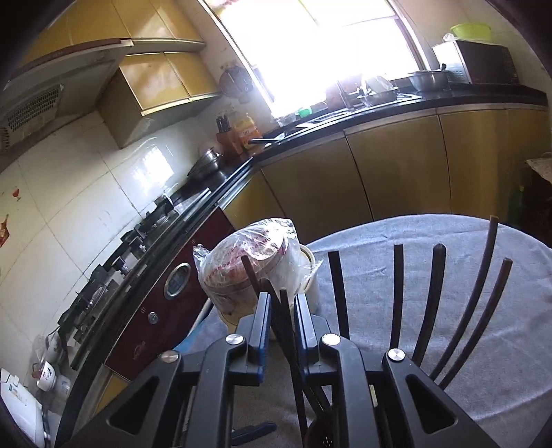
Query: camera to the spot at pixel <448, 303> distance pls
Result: 0.227 m
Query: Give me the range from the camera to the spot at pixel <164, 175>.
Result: 1.108 m
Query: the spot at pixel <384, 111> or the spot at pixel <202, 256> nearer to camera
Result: the spot at pixel <202, 256>
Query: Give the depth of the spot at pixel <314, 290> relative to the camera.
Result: 0.305 m
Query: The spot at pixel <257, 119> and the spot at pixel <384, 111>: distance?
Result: 0.946 m
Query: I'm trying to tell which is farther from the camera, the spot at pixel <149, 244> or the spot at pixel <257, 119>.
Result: the spot at pixel <257, 119>
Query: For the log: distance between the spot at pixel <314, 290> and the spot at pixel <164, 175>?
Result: 1.199 m
